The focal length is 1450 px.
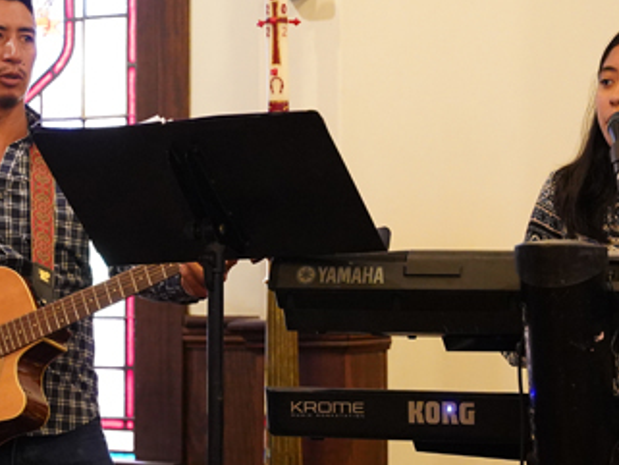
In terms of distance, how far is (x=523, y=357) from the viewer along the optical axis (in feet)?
6.14

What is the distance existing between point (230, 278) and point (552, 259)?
2.36 m

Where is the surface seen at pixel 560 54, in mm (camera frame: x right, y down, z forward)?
(708, -502, 4196)

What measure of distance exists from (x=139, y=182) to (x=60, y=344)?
31.3 inches

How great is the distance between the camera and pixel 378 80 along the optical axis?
3849 millimetres

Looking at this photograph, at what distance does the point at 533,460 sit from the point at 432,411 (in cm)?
14

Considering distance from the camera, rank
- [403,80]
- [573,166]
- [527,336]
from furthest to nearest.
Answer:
1. [403,80]
2. [573,166]
3. [527,336]

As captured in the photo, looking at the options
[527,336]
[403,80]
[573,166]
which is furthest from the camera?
[403,80]

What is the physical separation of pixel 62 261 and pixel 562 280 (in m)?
1.42

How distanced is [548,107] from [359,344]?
38.7 inches

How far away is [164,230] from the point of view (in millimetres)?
2049

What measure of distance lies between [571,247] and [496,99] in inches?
97.0

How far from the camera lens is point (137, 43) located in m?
4.20

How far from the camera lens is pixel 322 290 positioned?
5.90ft

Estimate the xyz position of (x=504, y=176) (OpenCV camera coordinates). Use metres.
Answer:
(0.54, -0.15, 4.07)

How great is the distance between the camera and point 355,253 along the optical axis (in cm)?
180

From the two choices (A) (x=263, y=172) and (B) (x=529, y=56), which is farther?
(B) (x=529, y=56)

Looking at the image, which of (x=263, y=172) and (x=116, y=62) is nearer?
(x=263, y=172)

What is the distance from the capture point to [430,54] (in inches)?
155

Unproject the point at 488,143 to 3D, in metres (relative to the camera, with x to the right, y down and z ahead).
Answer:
(0.49, -0.24, 4.04)

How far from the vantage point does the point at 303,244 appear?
1.85 meters

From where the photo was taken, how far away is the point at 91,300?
2666 millimetres
